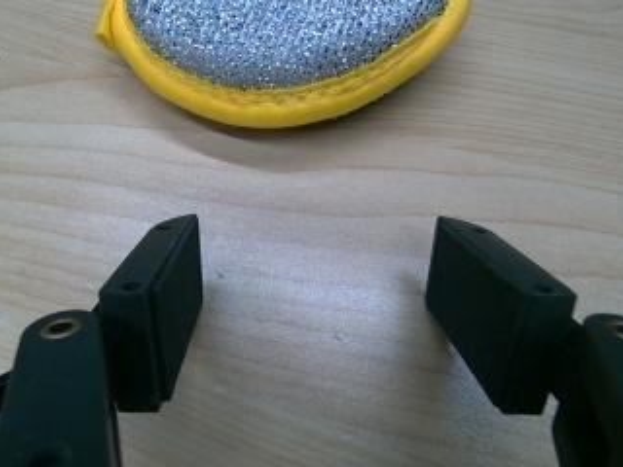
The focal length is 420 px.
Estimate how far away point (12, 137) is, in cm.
13.3
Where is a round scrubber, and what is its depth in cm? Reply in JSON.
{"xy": [265, 63], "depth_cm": 11.1}
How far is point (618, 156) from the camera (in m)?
0.132
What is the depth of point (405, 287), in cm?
11.1
